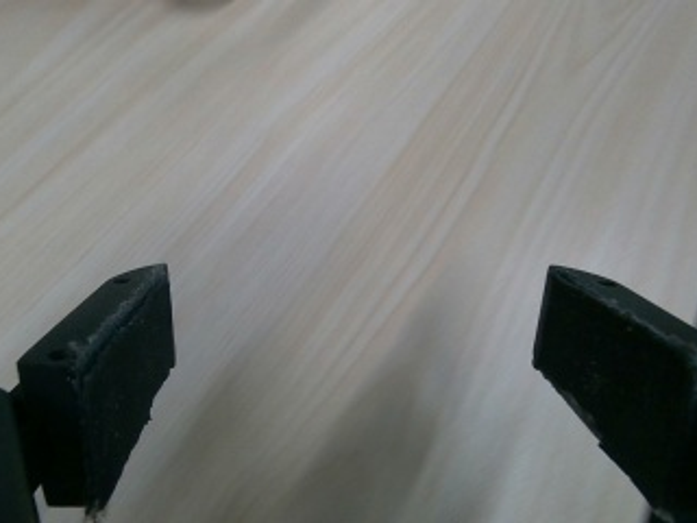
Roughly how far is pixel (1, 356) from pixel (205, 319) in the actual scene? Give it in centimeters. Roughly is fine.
Close to 5 centimeters.
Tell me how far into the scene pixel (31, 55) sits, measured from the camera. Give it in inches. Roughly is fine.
Approximately 6 inches.
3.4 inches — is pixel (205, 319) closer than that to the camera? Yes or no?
no
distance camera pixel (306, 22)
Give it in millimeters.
It's about 183 millimeters away.
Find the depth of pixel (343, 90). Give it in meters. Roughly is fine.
Looks like 0.17 meters.
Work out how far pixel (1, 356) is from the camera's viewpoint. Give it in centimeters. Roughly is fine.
About 12 centimeters from the camera.
